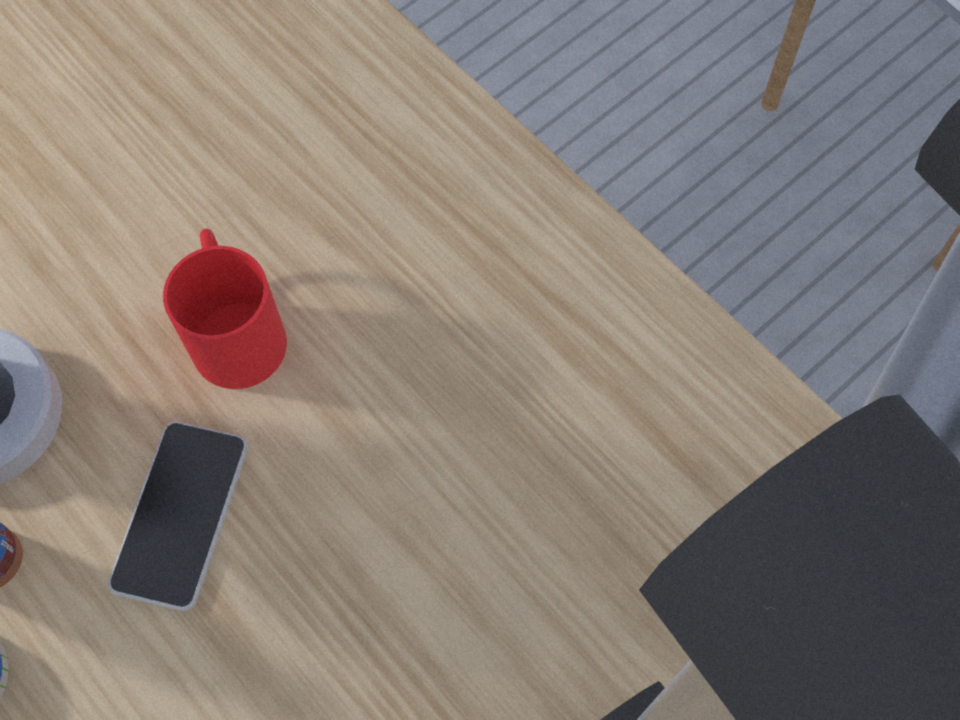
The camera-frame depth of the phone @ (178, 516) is 37.4 inches.
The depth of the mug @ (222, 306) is 40.4 inches.
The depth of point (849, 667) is 13.0 inches.
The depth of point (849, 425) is 13.8 inches.
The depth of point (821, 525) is 13.3 inches.
